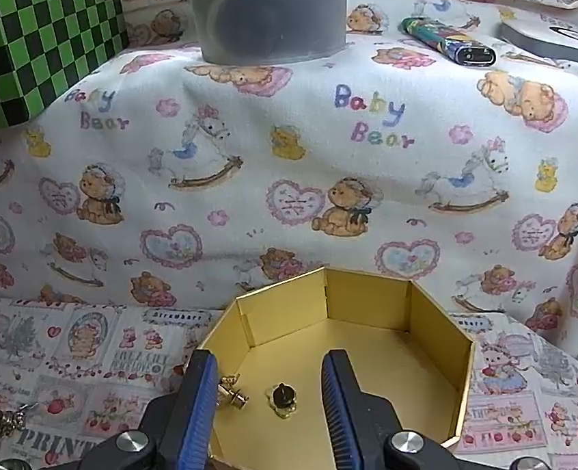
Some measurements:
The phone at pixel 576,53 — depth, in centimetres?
17.8
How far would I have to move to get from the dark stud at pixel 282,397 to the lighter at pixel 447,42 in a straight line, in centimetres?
19.4
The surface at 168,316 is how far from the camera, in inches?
9.8
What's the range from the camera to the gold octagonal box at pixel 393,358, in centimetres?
21.0
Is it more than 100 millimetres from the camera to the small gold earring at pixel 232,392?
Yes.
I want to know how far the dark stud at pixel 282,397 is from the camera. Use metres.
0.192
